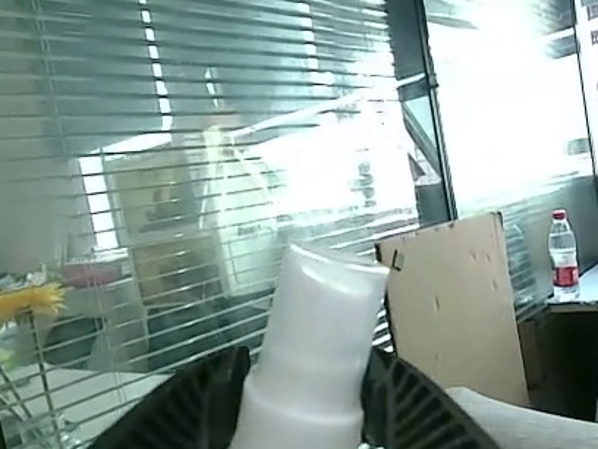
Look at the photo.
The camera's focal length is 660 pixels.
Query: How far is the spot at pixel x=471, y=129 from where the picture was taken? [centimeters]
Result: Approximately 148.9 centimeters.
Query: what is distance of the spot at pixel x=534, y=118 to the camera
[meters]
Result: Approximately 1.760 meters.
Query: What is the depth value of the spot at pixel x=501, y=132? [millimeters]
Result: Approximately 1608 millimeters.
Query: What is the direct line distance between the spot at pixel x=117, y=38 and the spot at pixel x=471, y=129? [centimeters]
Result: Approximately 90.3 centimeters.
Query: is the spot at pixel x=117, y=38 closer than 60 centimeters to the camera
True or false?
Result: False.
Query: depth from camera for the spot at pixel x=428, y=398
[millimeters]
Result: Approximately 110 millimeters.
